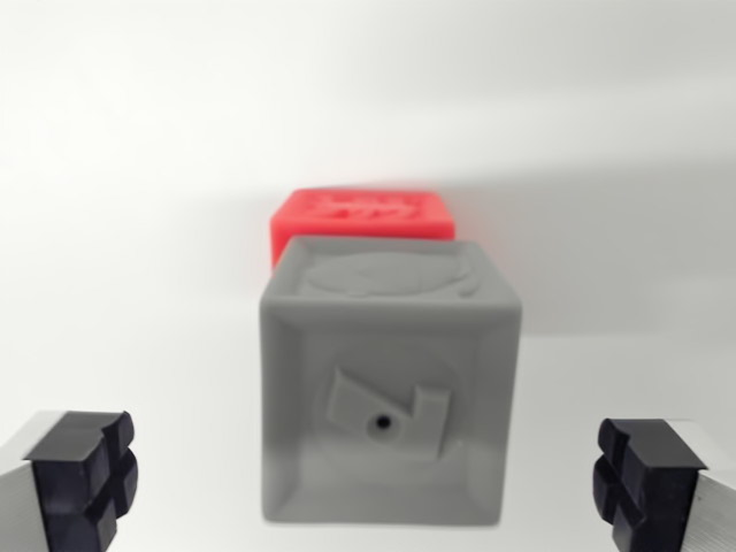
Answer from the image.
The spot at pixel [32, 466] — depth (inches)? Leave out the unit.
Answer:
3.5
The spot at pixel [552, 401] — depth (inches)? Leave out the unit.
Answer:
9.5
The spot at pixel [535, 418] — depth (inches)? Leave out the unit.
Answer:
9.6
The spot at pixel [340, 93] — depth (inches)? Leave out the unit.
Answer:
8.2
The spot at pixel [67, 60] — depth (inches)? Leave out the unit.
Answer:
8.1
The spot at pixel [481, 510] — depth (inches)? Leave out the unit.
Answer:
5.2
What distance separates the spot at pixel [32, 96] from the camera (inches)? Leave out the unit.
Answer:
8.2
